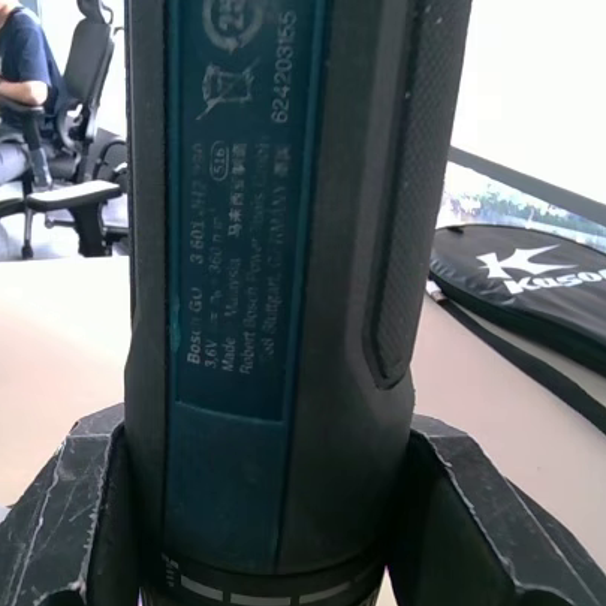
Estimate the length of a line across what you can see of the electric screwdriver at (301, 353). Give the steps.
Real span ≈ 3.2 cm
Endpoints: (131, 352), (411, 354)
Span in the image = √((411 − 131)² + (354 − 352)²) = 280 px
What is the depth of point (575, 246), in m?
0.711
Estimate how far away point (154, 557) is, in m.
0.078
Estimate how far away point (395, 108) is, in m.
0.057
